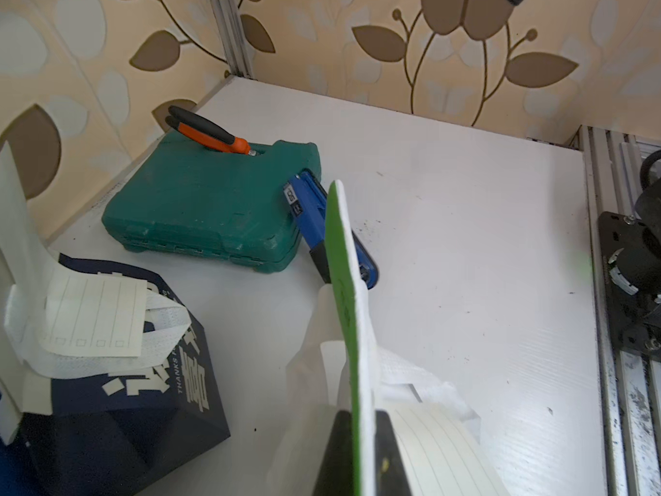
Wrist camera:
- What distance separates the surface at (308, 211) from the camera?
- 38.5cm
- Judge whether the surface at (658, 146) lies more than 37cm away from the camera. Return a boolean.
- true
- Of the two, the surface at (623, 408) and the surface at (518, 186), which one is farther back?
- the surface at (518, 186)
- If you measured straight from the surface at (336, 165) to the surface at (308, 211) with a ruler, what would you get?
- 17.6cm
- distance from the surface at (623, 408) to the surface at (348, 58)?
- 68.3cm
